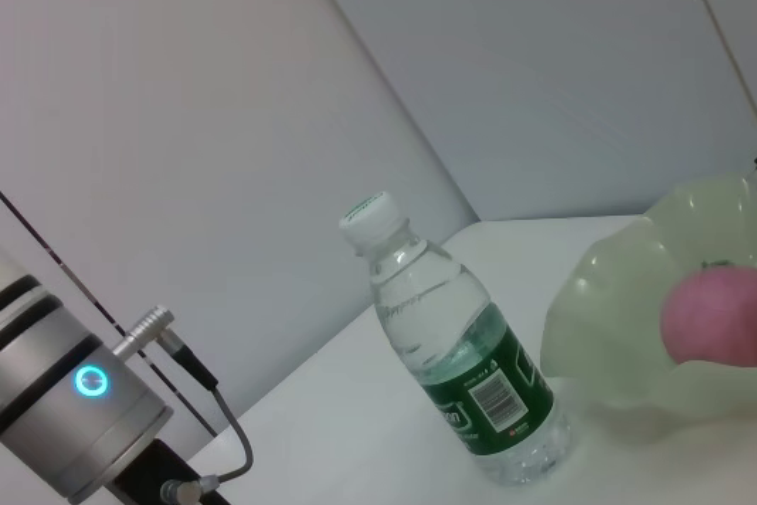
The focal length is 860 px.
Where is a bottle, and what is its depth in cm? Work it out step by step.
Position in the image: (448, 334)
Opposite edges: (362, 203), (543, 474)
Apparent size = sqrt((543 - 362)**2 + (474 - 203)**2) = 326 px
Physical size ~ 17.8 cm
Distance from the camera = focal length * physical size / apparent size = 860 * 17.8 / 326 = 47.0 cm
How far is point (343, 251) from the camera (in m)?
0.892
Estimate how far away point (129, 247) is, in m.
0.801
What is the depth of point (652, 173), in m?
0.677
